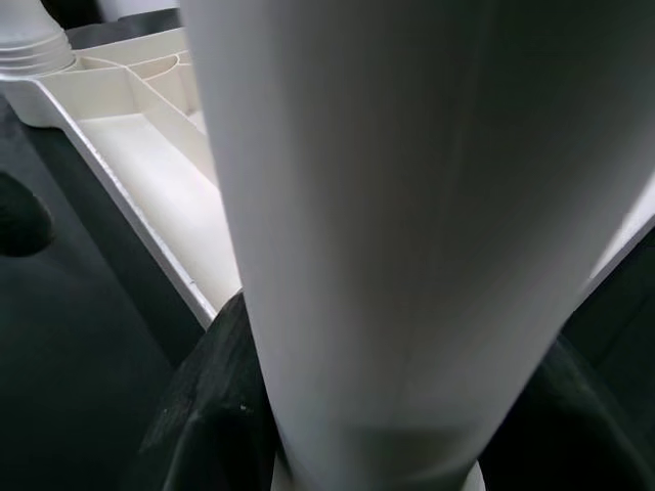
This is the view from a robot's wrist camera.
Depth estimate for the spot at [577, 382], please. 61 mm
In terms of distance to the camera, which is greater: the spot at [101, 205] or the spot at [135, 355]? the spot at [101, 205]
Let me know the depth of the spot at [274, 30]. 42 mm
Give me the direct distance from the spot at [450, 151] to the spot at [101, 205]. 249 mm
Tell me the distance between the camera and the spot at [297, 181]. 50 mm
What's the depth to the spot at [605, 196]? 49 mm
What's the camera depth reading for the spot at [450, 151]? 44 mm
